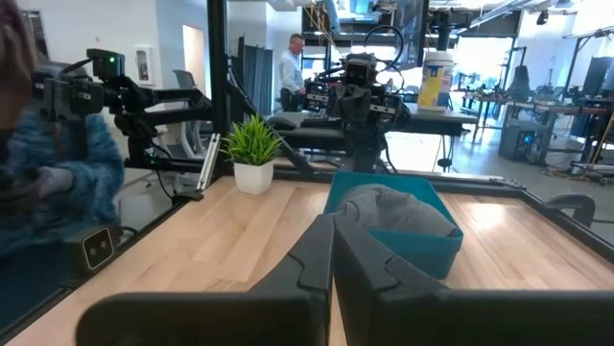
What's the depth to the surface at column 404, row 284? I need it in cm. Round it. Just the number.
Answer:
6
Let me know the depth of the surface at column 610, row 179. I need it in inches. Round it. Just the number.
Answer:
146
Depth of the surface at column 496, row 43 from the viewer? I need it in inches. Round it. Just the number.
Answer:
165
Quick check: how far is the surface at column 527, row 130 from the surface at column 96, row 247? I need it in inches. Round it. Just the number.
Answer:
198
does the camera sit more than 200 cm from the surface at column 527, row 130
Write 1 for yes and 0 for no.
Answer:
1
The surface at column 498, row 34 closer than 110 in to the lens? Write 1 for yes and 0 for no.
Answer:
0
